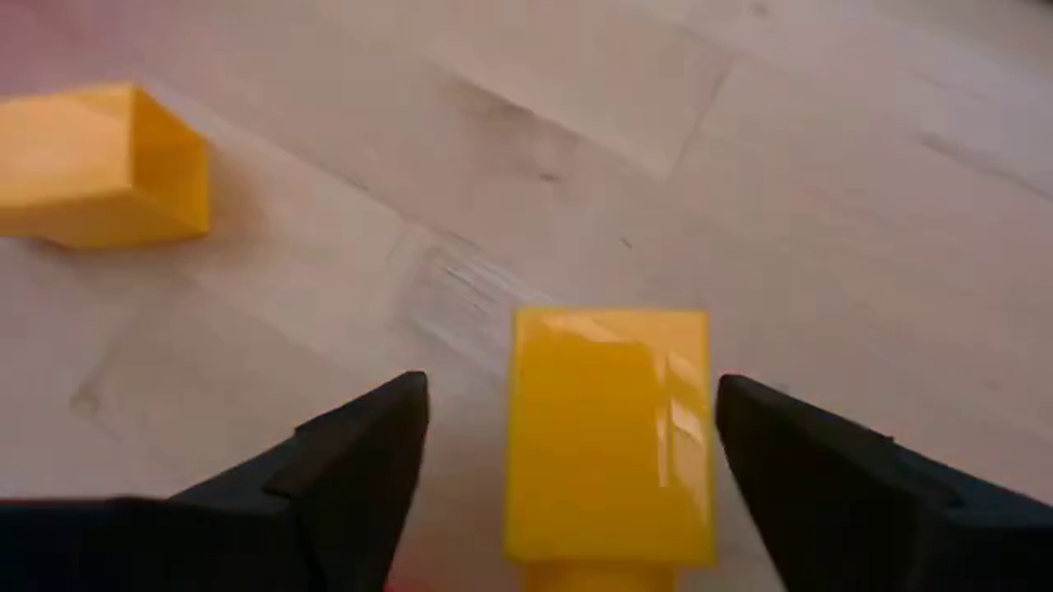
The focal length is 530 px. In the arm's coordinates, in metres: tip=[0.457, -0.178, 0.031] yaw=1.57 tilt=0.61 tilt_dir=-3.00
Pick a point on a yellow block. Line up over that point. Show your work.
Yellow block: at (609, 431)
Spot straight below the gripper: (580, 388)
Offset right in the image ≈ 0.005 m
Offset up in the image ≈ -0.008 m
Image right, in the arm's axes = (cos(yaw), sin(yaw)) = (cos(1.57), sin(1.57)) = (0.001, 1.000)
Image up, in the arm's axes = (-sin(yaw), cos(yaw)) = (-1.000, 0.001)
Move = offset right · image right + offset up · image up = 0.005 · (0.001, 1.000) + (-0.008) · (-1.000, 0.001) = (0.008, 0.005) m
Target = tip + move = (0.457, -0.178) + (0.008, 0.005) = (0.465, -0.173) m
Distance to move = √(0.008² + 0.005²) = 0.009 m
Lined up already (within 0.02 m)? 0.009 < 0.02, so yes
